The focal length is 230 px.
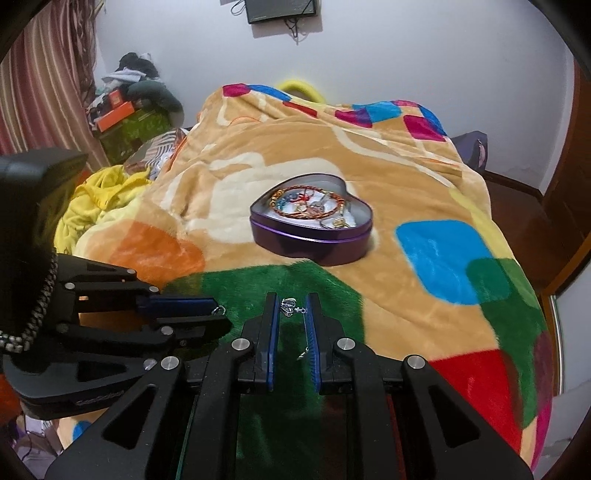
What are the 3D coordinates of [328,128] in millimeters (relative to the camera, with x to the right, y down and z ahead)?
(67, -187, 331)

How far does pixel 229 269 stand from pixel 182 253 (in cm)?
5.7

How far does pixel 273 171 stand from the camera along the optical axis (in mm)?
288

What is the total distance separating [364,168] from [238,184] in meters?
0.163

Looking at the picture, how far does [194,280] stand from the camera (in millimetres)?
178

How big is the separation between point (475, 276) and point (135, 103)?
1.836 meters

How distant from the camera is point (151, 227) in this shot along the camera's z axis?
0.677 ft

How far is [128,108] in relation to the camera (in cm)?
104.0

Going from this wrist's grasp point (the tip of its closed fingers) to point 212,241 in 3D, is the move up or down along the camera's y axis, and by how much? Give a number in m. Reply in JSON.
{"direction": "up", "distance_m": 0.039}

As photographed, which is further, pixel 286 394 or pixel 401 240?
pixel 401 240

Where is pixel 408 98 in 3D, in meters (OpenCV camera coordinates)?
(0.725, -0.873, 1.017)

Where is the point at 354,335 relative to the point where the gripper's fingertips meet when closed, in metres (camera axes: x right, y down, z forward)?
(0.041, 0.021, 0.002)

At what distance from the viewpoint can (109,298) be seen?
0.362ft

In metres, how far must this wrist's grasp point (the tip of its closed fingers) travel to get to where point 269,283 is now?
0.046

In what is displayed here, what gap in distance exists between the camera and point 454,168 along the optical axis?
34.1 centimetres

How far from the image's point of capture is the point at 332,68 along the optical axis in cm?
102.3

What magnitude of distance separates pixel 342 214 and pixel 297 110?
0.480 metres

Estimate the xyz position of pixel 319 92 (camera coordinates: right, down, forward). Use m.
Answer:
(0.194, -0.927, 1.164)

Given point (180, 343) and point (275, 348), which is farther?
point (180, 343)

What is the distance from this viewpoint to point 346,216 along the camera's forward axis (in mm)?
189

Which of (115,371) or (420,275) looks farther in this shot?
(420,275)

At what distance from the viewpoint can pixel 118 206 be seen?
46.8 centimetres

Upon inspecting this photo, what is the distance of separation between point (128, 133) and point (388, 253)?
1692 mm

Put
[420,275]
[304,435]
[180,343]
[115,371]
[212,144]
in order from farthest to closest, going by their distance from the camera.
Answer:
[212,144] → [420,275] → [180,343] → [304,435] → [115,371]

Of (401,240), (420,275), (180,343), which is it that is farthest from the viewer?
(401,240)

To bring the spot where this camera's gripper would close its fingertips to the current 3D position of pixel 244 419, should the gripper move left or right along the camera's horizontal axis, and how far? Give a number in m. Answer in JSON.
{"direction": "left", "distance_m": 0.025}

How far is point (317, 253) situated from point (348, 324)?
0.060 meters
